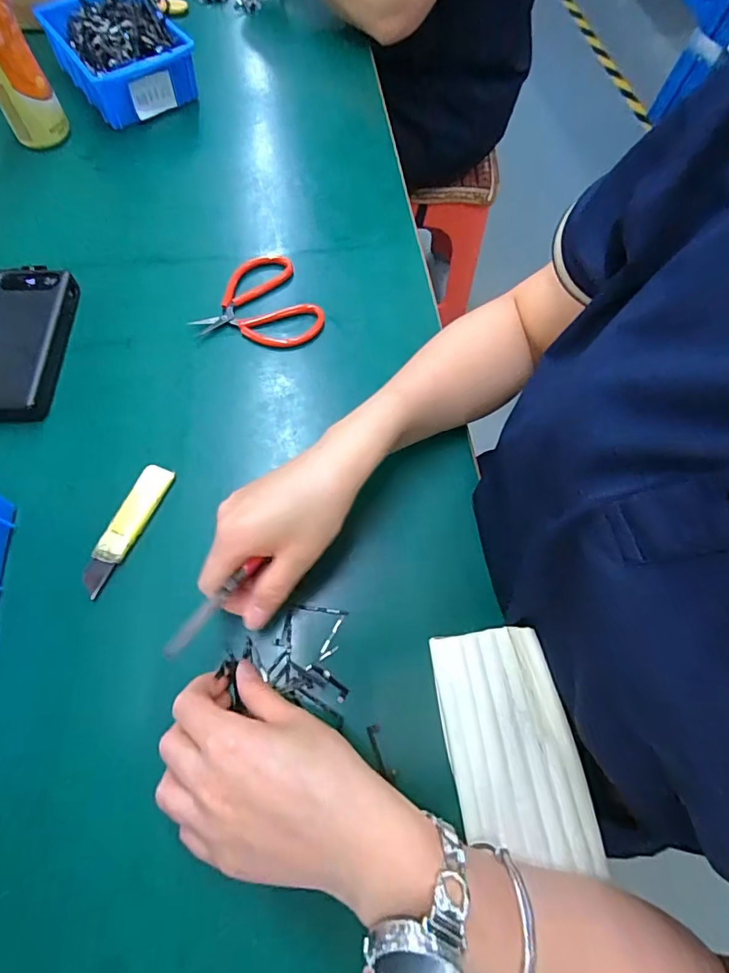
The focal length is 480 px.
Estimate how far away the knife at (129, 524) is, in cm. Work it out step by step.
Edge pixels: (165, 468), (87, 592)
Real size parallel to the image plane ≈ 11.4 cm
Apparent size = √((165 − 87)² + (592 − 468)²) = 146 px
Distance from the camera = focal length × real size ÷ apparent size = 480 × 11.4 ÷ 146 = 37.5 cm
